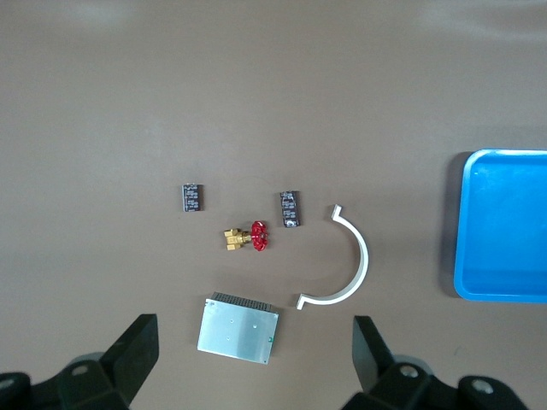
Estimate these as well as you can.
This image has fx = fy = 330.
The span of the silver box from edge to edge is 12.8 cm.
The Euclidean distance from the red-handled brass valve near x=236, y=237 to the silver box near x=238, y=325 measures 15.5 cm.
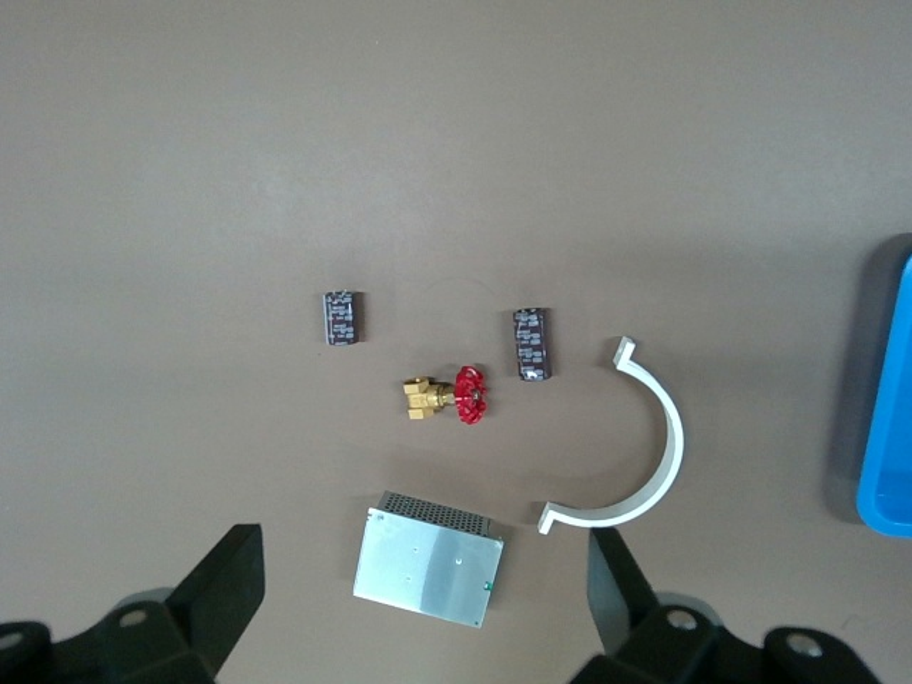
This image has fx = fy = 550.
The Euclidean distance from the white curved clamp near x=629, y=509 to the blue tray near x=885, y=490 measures 23.2 cm.
